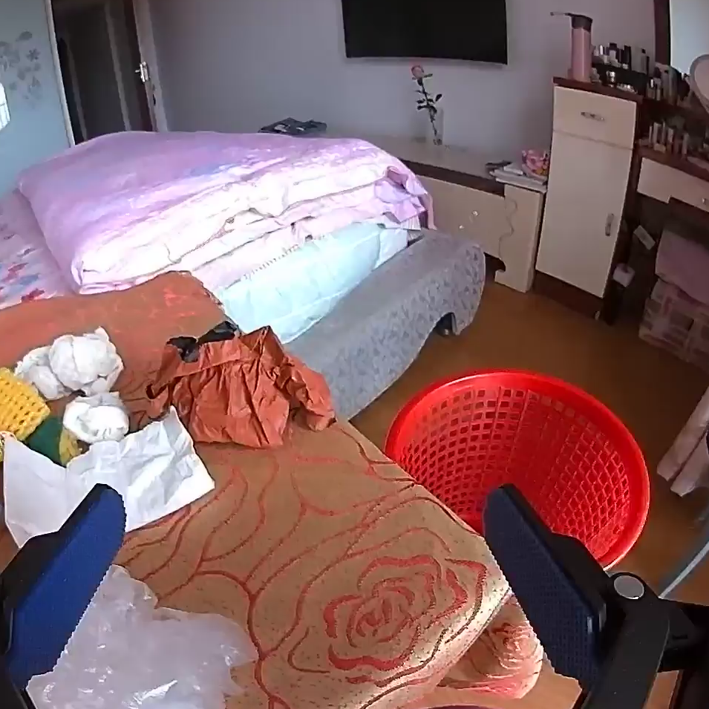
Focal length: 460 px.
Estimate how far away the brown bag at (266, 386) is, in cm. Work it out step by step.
Actual span ≈ 10.1 cm
Endpoints: (155, 377), (328, 392)
Span in pixels = √((328 - 155)² + (392 - 377)²) = 174 px
Depth = focal length × actual span / span in pixels = 460 × 10.1 / 174 = 26.7 cm
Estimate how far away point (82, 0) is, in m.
2.723
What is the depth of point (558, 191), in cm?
125.1
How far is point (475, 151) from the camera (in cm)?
174.8
